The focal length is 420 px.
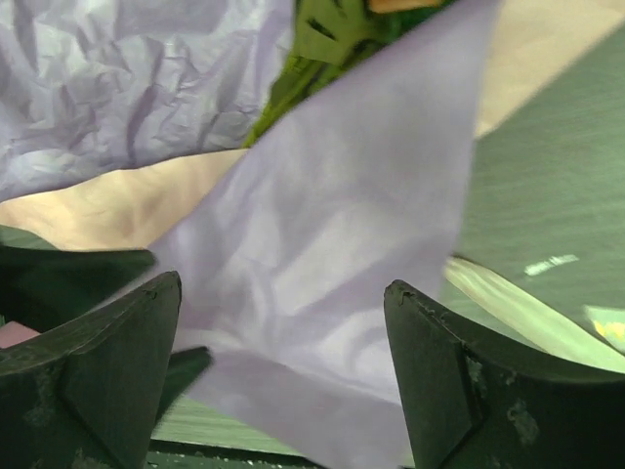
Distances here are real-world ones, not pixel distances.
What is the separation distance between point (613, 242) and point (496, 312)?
0.073 m

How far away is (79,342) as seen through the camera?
8.2 centimetres

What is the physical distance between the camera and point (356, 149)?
7.16 inches

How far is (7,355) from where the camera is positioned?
7.4 centimetres

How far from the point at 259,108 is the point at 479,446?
254 mm

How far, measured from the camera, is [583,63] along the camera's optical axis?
0.730 feet

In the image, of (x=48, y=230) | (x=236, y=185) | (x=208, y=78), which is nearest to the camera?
(x=236, y=185)

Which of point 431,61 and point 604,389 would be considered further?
point 431,61

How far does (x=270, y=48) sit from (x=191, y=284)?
16.1 centimetres

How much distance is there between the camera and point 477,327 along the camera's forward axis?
0.100 m

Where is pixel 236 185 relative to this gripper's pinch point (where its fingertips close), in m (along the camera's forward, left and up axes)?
(0.067, 0.027, 0.043)

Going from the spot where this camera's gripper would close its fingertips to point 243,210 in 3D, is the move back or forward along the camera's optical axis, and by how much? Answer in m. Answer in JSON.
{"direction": "forward", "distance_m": 0.067}

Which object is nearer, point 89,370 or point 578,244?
point 89,370

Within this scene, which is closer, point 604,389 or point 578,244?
point 604,389

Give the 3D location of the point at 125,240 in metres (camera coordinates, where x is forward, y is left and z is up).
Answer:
(0.362, 0.165, -0.006)

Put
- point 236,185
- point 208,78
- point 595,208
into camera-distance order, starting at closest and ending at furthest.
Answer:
1. point 236,185
2. point 595,208
3. point 208,78

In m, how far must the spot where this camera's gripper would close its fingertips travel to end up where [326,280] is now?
0.059

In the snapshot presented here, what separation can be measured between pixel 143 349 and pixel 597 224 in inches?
9.53

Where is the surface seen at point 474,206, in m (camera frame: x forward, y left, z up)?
(0.259, -0.097, 0.017)

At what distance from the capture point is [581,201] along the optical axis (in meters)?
0.239

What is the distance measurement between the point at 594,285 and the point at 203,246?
8.75 inches

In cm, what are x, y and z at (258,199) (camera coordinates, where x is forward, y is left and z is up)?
(21.1, 2.8, 1.7)

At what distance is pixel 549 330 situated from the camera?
0.260 m

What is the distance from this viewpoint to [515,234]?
25.5 centimetres

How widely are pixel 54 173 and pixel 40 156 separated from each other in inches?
0.79

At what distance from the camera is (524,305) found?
0.859 ft

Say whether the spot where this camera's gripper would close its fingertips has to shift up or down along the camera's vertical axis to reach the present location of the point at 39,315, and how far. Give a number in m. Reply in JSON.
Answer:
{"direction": "down", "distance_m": 0.027}
